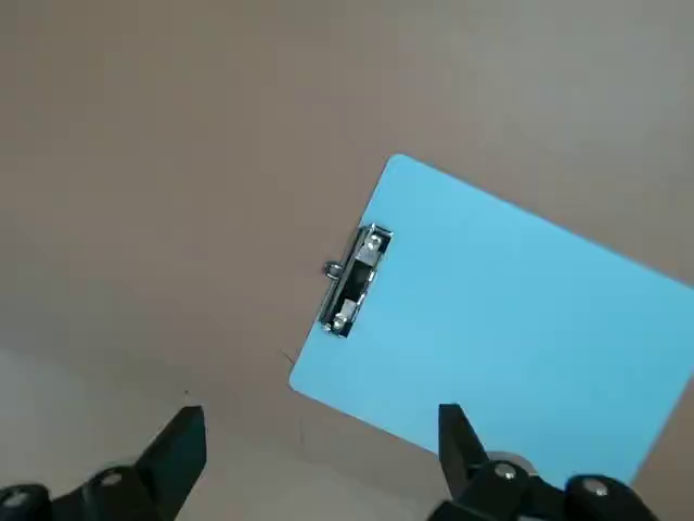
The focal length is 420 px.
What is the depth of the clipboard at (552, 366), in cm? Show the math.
Real size ≈ 29.4 cm
Edges: (345, 271), (667, 419)
Apparent size = √((667 − 345)² + (419 − 271)²) = 354 px
Distance from the camera = focal length × real size ÷ apparent size = 420 × 29.4 ÷ 354 = 34.9 cm
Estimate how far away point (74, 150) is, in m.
0.350
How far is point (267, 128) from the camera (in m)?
0.342
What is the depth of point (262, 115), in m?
0.341
